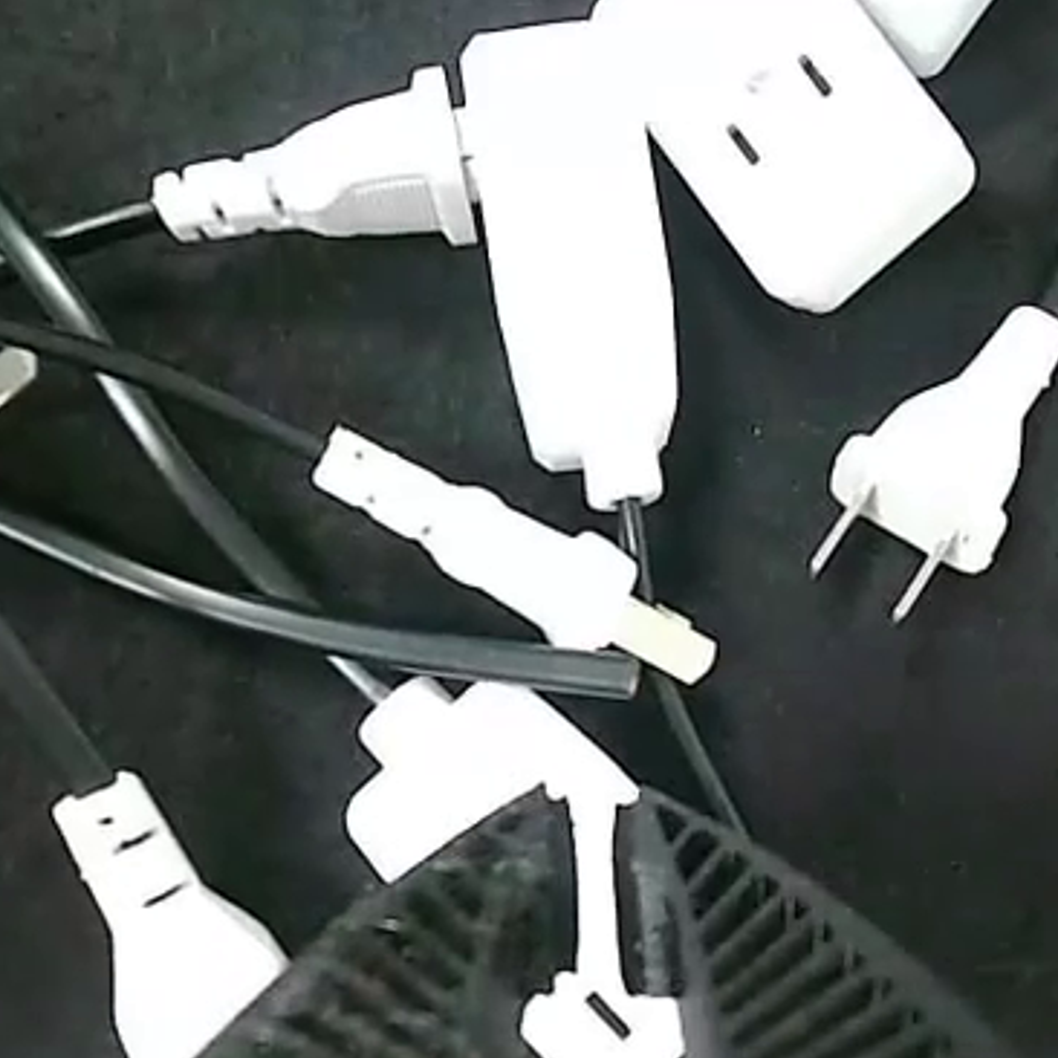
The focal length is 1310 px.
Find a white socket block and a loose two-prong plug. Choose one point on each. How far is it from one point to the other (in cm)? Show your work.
White socket block: pixel (793, 114), depth ≈ 16.8 cm
Loose two-prong plug: pixel (952, 484), depth ≈ 17.4 cm
Gap across the image ≈ 5.1 cm
Depth gap = 17.4 - 16.8 = 0.6 cm
Total distance = √(gap across the image² + depth gap²) = √(5.1² + 0.6²) = 5.1 cm
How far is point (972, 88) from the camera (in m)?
0.195
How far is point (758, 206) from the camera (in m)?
0.170
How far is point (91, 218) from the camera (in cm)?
17.3
